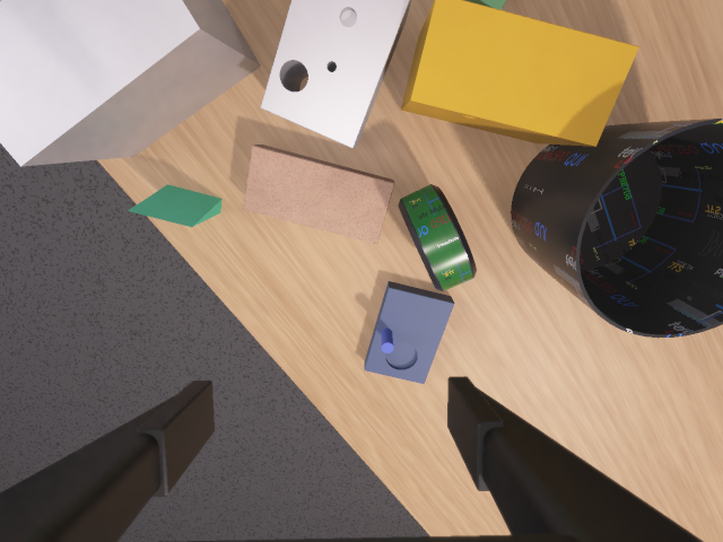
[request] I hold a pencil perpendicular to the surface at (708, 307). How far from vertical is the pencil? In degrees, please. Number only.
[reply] 90
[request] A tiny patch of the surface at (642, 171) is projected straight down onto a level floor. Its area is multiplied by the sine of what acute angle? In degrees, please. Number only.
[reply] 90
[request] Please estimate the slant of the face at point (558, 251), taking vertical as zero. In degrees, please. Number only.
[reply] 0
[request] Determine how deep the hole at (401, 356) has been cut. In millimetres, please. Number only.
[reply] 4
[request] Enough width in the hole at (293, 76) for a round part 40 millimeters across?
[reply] No.
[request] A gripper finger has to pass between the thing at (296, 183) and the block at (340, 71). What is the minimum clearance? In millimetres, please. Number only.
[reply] 20
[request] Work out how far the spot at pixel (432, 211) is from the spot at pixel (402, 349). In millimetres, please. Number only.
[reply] 167
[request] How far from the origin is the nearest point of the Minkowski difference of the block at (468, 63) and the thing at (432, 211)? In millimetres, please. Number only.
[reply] 50
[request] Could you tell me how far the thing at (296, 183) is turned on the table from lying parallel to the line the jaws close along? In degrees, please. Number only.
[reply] 15
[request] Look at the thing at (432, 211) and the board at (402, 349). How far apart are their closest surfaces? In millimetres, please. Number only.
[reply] 27
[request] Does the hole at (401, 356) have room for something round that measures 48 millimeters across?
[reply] No.
